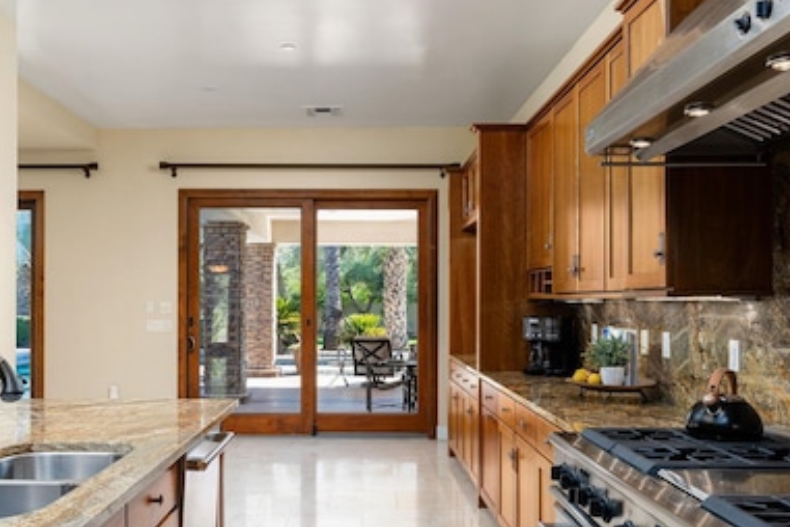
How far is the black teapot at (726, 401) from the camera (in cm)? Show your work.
Endpoints: (684, 423), (763, 423)
Real size ≈ 23.7 cm
Apparent size = 763 - 684 = 79 px
Focal length ≈ 730 px
Depth = focal length · real size / apparent size = 730 · 23.7 / 79 = 219.0 cm
